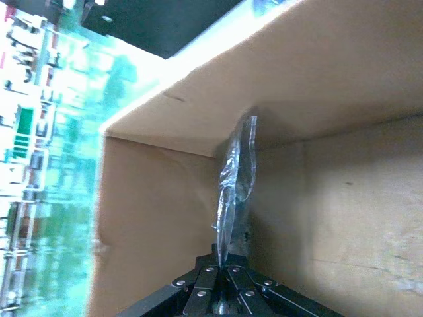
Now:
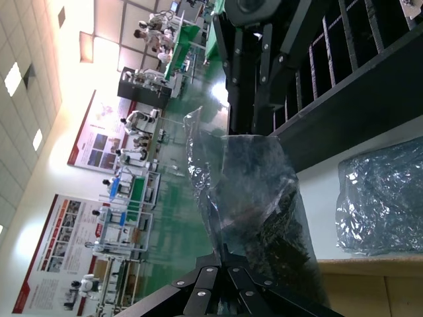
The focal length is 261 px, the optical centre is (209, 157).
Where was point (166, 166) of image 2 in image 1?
[62, 95]
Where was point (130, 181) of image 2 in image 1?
[15, 112]
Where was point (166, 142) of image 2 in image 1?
[62, 67]
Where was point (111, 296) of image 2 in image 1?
[2, 242]
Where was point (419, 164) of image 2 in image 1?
out of view
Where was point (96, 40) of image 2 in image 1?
out of view
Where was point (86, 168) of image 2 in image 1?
out of view
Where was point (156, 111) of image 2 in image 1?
[41, 19]
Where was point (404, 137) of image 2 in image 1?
out of view
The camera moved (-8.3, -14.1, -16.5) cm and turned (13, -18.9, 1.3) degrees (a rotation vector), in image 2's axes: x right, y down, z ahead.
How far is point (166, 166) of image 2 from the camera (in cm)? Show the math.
In image 1: (62, 95)
Lens distortion: small
With the camera's turn undone = (62, 95) rotated by (-13, 18.9, -1.3) degrees = (162, 161)
Parallax in y = 161 - 166 = -5 px, too small to triangulate
Depth by eye: about 659.2 cm
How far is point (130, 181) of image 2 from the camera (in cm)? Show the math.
In image 1: (15, 112)
Lens distortion: small
With the camera's turn undone = (15, 112) rotated by (-13, 18.9, -1.3) degrees = (127, 177)
Parallax in y = 177 - 181 = -4 px, too small to triangulate
Depth by eye: about 670.2 cm
